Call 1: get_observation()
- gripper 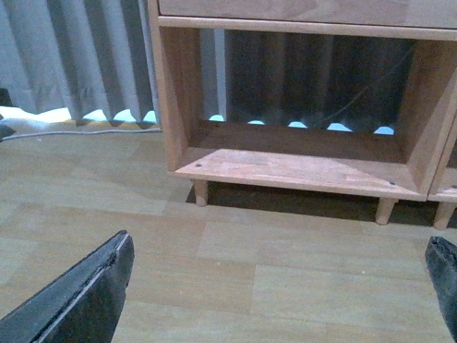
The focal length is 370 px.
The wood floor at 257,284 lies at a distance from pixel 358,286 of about 20.4 centimeters.
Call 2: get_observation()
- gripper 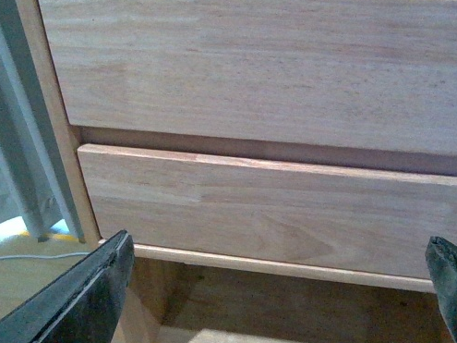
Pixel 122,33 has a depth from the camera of 32.7 centimeters.
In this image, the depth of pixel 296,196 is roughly 38.2 centimeters.
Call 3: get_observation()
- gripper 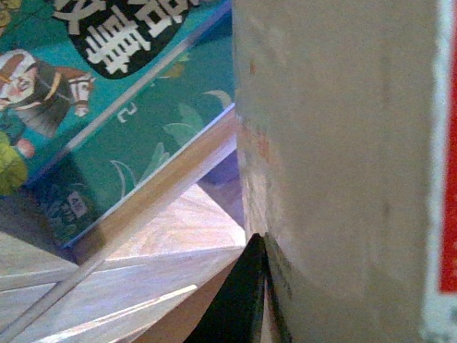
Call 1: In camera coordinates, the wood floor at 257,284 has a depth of 74.6 centimeters.
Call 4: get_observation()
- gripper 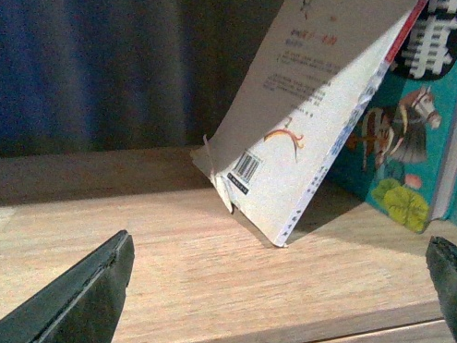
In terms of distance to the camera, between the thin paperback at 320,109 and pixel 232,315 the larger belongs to the thin paperback at 320,109.
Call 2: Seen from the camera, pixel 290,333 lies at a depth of 74.8 centimeters.
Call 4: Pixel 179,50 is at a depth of 50.3 centimeters.
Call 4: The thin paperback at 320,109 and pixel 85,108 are 36.7 centimeters apart.
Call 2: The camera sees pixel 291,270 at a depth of 43.8 centimeters.
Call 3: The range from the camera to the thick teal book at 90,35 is 24.9 centimeters.
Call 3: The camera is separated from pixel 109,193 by 27.7 centimeters.
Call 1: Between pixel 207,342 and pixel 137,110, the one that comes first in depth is pixel 207,342.
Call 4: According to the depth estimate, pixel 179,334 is 19.6 centimeters from the camera.
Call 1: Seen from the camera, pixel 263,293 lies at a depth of 72.6 centimeters.
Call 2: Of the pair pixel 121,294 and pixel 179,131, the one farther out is pixel 179,131.
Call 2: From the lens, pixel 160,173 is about 40.0 centimeters away.
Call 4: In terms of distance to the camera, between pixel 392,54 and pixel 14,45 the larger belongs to pixel 14,45.
